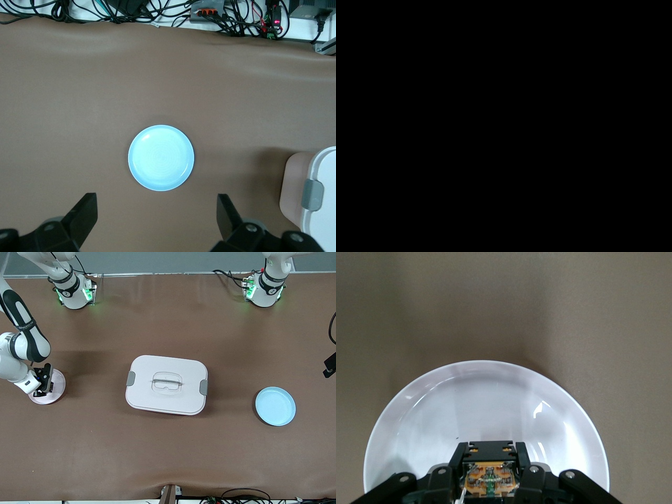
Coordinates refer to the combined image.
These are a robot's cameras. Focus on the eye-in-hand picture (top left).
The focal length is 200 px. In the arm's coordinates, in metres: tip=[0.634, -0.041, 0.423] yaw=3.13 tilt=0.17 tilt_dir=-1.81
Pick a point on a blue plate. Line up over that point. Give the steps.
Blue plate: pixel (161, 158)
Spot straight below the gripper: (161, 161)
Error right in the image ≈ 0.001 m
Error up in the image ≈ 0.009 m
Image right, in the arm's axes = (cos(yaw), sin(yaw)) = (cos(3.13), sin(3.13)) = (-1.000, 0.012)
Image up, in the arm's axes = (-sin(yaw), cos(yaw)) = (-0.012, -1.000)
Move = error right · image right + error up · image up = 0.001 · (-1.000, 0.012) + 0.009 · (-0.012, -1.000) = (-0.001, -0.009) m
Target = tip + move = (0.634, -0.041) + (-0.001, -0.009) = (0.633, -0.050) m
Distance to move = √((-0.001)² + (-0.009)²) = 0.009 m
Lined up before moving (within 0.02 m)? 0.009 < 0.02, so yes
